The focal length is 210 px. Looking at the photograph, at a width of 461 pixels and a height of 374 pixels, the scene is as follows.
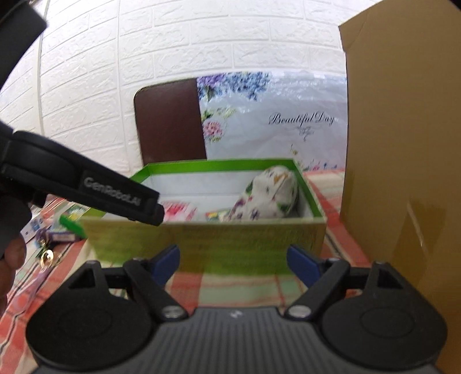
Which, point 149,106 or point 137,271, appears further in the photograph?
point 149,106

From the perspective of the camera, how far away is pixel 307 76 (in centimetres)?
43.3

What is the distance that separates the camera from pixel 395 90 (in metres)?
0.126

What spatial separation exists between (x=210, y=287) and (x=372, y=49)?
285mm

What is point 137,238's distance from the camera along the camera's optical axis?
0.201 metres

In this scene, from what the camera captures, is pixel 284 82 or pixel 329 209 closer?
pixel 329 209

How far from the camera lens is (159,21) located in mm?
374

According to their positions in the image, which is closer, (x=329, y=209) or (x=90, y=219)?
(x=90, y=219)

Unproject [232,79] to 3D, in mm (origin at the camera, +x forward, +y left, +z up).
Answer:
(432, 8, 271)

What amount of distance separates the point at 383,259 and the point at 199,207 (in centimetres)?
28.2

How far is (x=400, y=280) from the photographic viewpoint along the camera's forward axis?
65 millimetres

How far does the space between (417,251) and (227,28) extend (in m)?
0.555

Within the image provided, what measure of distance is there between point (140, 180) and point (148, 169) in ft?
0.112

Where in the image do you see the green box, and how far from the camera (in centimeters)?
(201, 238), 19.1 centimeters

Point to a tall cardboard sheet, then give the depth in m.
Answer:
[403, 143], 0.133 m

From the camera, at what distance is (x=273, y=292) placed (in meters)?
0.186

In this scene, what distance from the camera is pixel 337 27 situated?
38.9cm

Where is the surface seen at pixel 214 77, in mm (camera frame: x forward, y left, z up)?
(432, 50, 275)

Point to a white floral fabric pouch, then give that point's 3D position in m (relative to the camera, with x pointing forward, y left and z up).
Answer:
[271,195], at (0.247, -0.040, 0.003)

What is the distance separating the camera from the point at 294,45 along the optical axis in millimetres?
418
